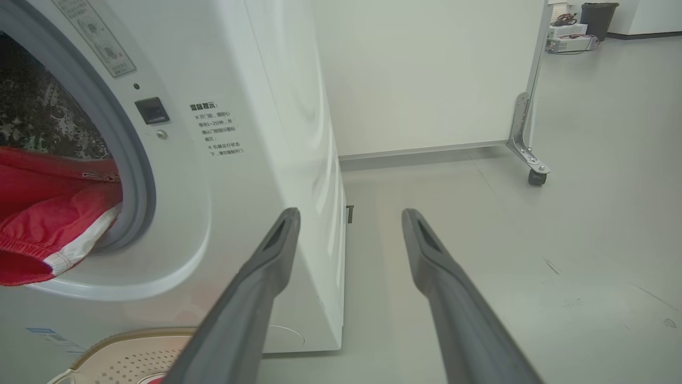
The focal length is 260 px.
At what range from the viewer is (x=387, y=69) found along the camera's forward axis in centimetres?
78.2

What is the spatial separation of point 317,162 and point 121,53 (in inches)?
11.50

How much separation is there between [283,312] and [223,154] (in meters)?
0.26

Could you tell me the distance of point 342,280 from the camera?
59.4 centimetres

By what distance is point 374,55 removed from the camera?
760 mm

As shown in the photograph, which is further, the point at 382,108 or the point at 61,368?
the point at 382,108

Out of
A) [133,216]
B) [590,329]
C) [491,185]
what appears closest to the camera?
[133,216]

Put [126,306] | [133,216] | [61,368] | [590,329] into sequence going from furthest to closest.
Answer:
[61,368], [590,329], [126,306], [133,216]

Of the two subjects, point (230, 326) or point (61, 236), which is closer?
point (230, 326)

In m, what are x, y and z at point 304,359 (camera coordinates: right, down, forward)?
(-0.073, 0.288, 0.506)

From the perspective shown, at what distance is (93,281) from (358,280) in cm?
49.5

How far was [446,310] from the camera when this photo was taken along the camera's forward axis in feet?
0.22

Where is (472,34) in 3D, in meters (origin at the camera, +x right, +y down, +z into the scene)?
(0.371, -0.505, 0.721)

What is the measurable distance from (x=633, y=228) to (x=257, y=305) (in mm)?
947

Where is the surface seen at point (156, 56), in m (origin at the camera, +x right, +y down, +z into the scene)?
(-0.136, -0.115, 0.185)

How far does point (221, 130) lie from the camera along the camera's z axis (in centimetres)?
21.9

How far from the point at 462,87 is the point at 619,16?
3803 millimetres

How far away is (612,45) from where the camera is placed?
7.990 ft

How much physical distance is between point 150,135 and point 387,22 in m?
0.72

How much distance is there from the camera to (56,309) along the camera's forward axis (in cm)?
40.1

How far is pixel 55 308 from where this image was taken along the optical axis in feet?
1.31

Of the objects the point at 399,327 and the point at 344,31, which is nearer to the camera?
the point at 399,327

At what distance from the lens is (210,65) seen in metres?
0.19
